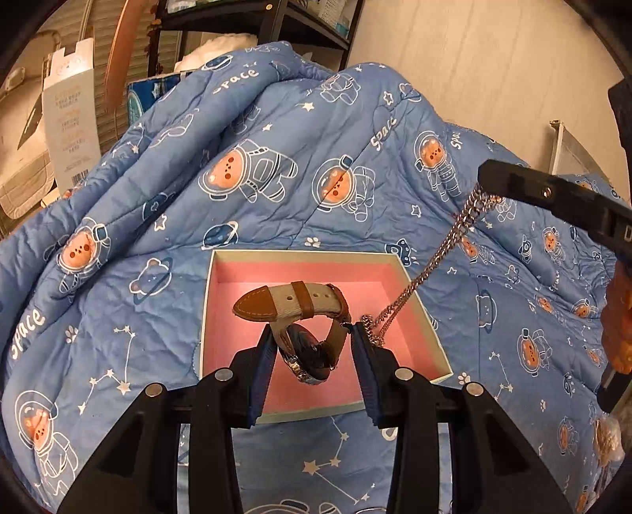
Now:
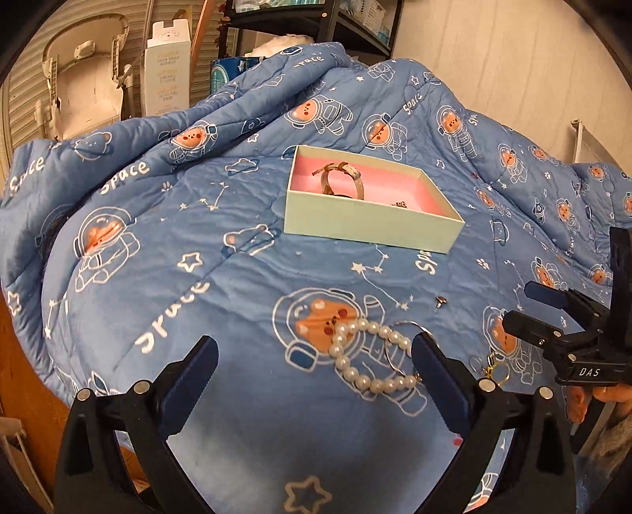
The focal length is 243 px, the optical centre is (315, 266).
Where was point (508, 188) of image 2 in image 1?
[493, 227]
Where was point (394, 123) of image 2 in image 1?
[358, 167]
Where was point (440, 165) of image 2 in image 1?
[415, 212]
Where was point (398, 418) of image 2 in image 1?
out of view
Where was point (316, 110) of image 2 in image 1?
[242, 168]
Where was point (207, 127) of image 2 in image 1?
[95, 231]
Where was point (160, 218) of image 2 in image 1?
[78, 406]
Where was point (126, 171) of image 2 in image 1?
[24, 325]
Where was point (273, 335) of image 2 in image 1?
out of view
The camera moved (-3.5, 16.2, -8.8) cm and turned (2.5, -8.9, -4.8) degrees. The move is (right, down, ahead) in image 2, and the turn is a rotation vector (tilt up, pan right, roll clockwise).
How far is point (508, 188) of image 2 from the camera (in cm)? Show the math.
Same point in image 1: (493, 227)
Lens distortion: too large to triangulate
Depth ≈ 43.6 cm
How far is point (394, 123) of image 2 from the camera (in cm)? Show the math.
Same point in image 1: (358, 167)
Lens distortion: too large to triangulate
Depth ≈ 39.8 cm
